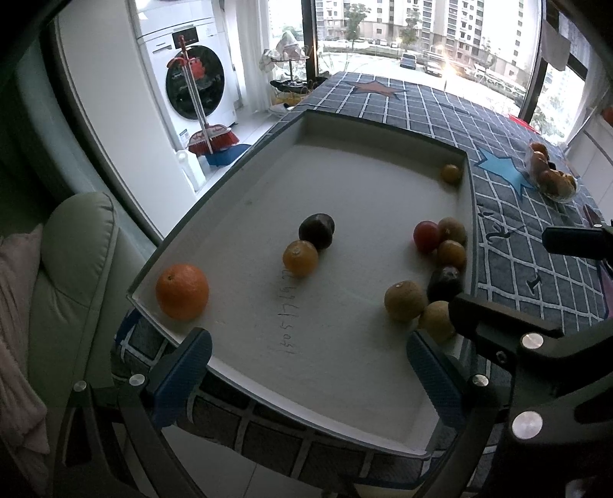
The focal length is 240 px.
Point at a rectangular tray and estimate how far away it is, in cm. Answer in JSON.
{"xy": [345, 184], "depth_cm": 21.9}
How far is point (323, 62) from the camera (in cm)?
139.3
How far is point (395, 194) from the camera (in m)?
0.211
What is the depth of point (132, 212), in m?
0.684
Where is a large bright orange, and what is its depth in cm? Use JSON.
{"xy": [182, 291], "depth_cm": 13.1}
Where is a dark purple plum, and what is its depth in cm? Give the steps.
Pixel: (316, 231)
Endpoints: (303, 220), (332, 239)
Apparent size = √((332 - 303)² + (239 - 220)²) = 35 px
Actual size ≈ 2.4 cm
Distance = focal length · actual size / apparent size = 240 · 2.4 / 35 = 16.5 cm
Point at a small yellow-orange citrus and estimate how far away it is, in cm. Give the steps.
Pixel: (300, 258)
Endpoints: (288, 271), (312, 245)
Apparent size = √((312 - 288)² + (271 - 245)²) = 35 px
Actual size ≈ 2.3 cm
Distance = focal length · actual size / apparent size = 240 · 2.3 / 35 = 15.8 cm
